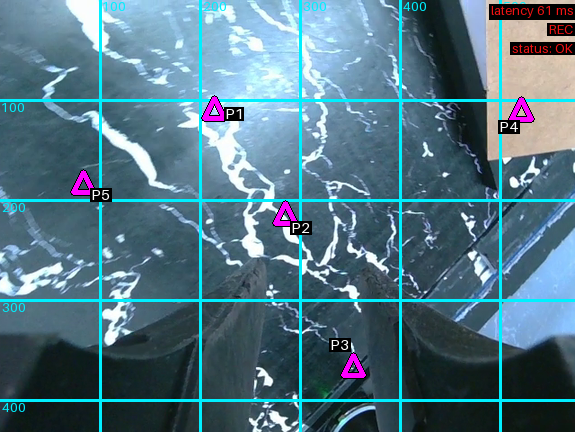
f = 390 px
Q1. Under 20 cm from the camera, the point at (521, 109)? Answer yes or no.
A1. No

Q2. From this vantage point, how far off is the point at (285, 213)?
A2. About 27.9 cm

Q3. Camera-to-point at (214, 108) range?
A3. About 23.2 cm

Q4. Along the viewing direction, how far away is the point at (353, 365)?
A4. About 37.8 cm

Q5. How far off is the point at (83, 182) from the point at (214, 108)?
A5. About 8.2 cm

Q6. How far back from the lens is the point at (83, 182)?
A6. About 21.9 cm

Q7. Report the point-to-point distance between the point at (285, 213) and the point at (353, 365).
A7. About 19.2 cm

